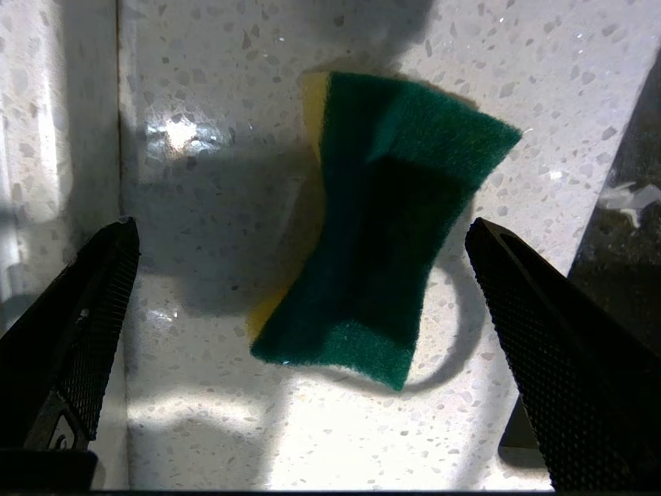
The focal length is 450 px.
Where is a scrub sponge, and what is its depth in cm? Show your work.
Position in the image: (376, 226)
Edge pixels: (354, 370), (424, 85)
Apparent size = √((424 - 354)² + (370 - 85)²) = 293 px
Physical size ≈ 8.4 cm
Depth = focal length × physical size / apparent size = 450 × 8.4 / 293 = 12.9 cm
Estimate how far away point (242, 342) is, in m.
0.158
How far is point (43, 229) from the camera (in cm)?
10.0
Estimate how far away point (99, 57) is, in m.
0.109
